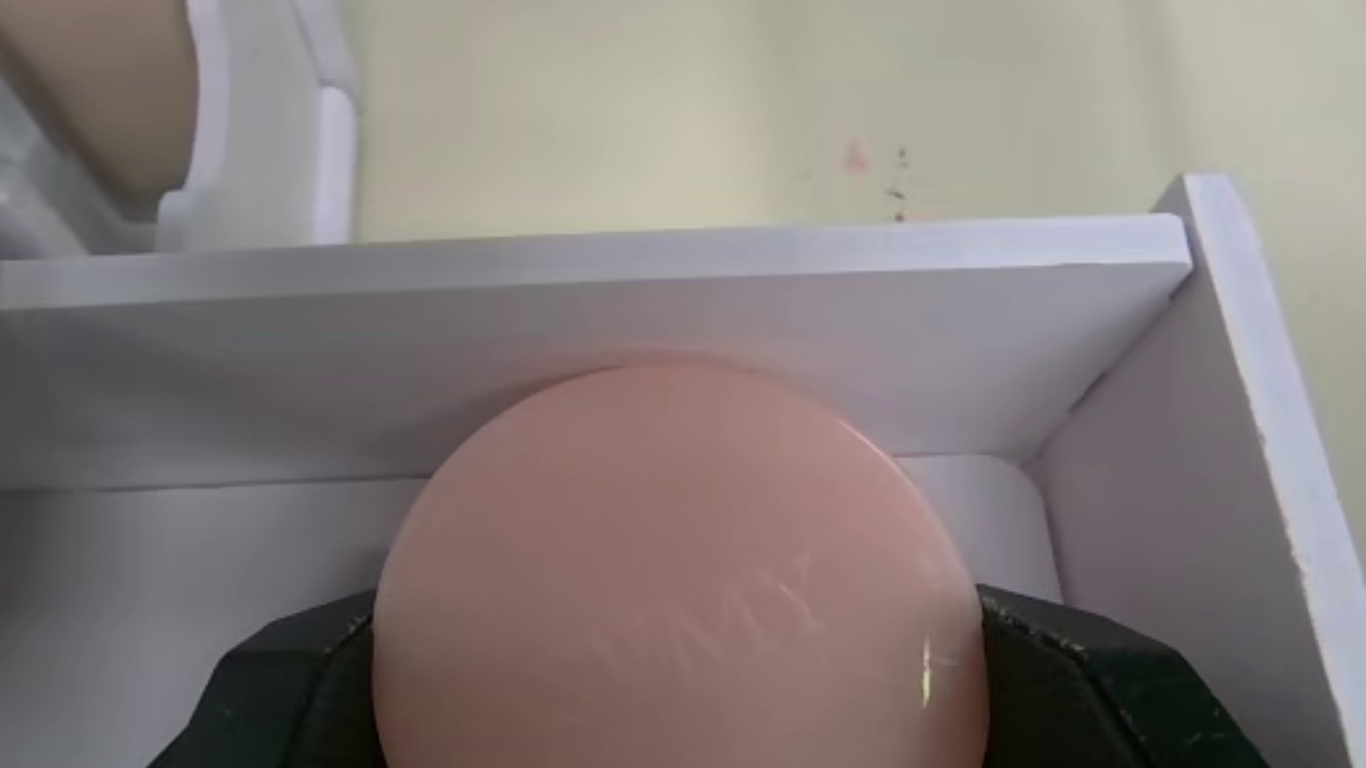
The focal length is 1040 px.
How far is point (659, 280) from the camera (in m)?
0.085
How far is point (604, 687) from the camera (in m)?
0.086
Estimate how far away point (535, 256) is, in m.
0.086
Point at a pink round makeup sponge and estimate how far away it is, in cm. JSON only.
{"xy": [680, 693], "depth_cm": 8.6}
